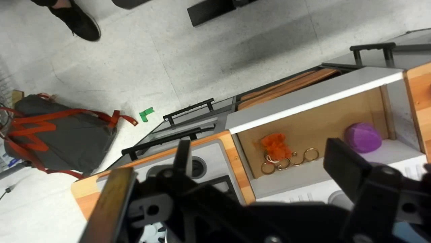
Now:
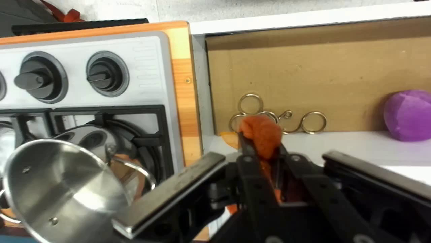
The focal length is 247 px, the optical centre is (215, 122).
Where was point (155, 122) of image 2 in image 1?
[226, 185]
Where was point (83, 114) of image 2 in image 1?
hidden
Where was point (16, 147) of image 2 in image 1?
hidden
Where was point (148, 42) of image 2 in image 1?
[213, 146]
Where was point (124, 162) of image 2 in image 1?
hidden
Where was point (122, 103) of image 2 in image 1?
[205, 180]
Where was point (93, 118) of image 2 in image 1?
hidden
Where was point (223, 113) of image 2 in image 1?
[255, 164]
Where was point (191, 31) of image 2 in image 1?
[230, 133]
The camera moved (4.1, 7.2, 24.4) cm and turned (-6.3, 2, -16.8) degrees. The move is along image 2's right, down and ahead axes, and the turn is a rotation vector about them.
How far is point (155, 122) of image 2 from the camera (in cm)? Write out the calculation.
Same point in image 1: (226, 185)
Lens distortion: small
Without the rotation = (226, 185) rotated by (6.3, -2, 16.8) degrees = (203, 156)
Parallax in x = 203 - 155 = 48 px
Pixels from centre = 203 - 215 = -12 px
Depth = (focal length × move right - pixels from centre × move ahead) / parallax = (247 × 4.1 - (-12) × 24.4) / 48 = (1012.7 - (-292.8)) / 48 = 1305.5 / 48 = 27.2 cm
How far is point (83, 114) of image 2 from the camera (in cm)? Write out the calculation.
Same point in image 1: hidden, so can't triangulate
Estimated depth ≈ 27.8 cm
